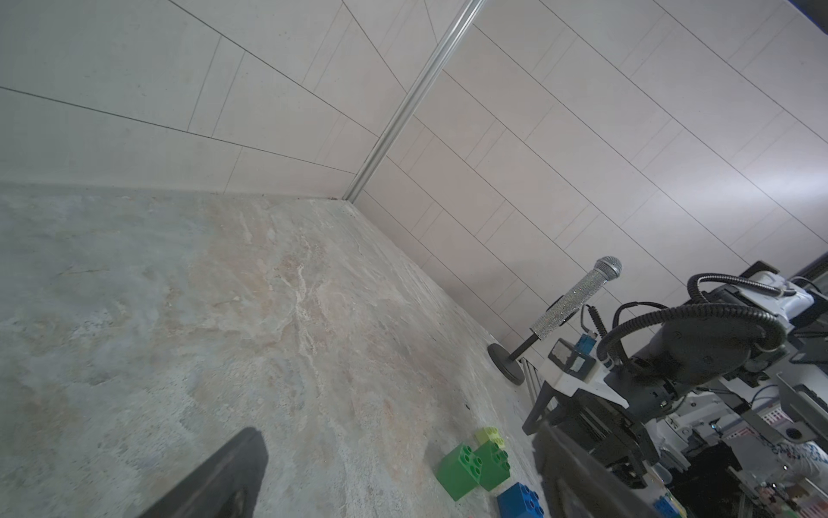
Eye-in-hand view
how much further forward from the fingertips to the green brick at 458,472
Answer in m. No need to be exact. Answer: Around 0.13 m
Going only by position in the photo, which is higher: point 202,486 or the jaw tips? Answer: The jaw tips
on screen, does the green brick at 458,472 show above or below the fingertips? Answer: Below
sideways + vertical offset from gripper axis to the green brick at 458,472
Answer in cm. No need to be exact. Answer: 6 cm to the right, 24 cm down
